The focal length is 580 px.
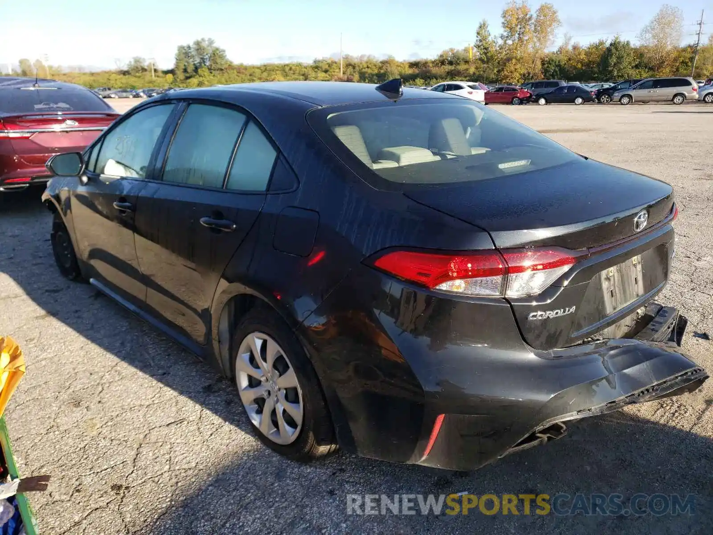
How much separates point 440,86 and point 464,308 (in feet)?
112

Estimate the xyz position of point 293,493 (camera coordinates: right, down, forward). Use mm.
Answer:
(-266, 962, 2449)

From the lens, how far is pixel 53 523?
2.32 m

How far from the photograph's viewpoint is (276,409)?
2639mm

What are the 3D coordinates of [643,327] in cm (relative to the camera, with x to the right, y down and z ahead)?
(131, 27, 262)

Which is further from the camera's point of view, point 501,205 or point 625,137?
point 625,137

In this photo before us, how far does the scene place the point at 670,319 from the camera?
277cm

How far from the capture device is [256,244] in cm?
254

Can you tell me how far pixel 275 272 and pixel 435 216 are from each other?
75 cm

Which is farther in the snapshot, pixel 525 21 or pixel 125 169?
pixel 525 21

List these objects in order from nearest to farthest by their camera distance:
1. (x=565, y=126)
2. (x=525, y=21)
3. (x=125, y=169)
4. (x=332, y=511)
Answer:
(x=332, y=511), (x=125, y=169), (x=565, y=126), (x=525, y=21)

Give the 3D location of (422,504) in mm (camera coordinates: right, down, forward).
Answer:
(274, 982, 2387)

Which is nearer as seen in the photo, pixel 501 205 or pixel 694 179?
pixel 501 205

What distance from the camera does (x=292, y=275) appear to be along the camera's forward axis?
234 cm

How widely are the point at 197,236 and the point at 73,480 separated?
49.3 inches

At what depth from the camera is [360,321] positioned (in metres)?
2.11

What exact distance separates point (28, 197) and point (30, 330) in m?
5.27

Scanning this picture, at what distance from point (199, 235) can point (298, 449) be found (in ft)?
3.82

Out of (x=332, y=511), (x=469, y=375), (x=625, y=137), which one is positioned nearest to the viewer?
(x=469, y=375)

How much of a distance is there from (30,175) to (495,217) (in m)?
6.36

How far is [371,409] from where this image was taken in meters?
2.18

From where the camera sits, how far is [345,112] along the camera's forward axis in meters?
2.76

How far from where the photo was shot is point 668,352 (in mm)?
2373
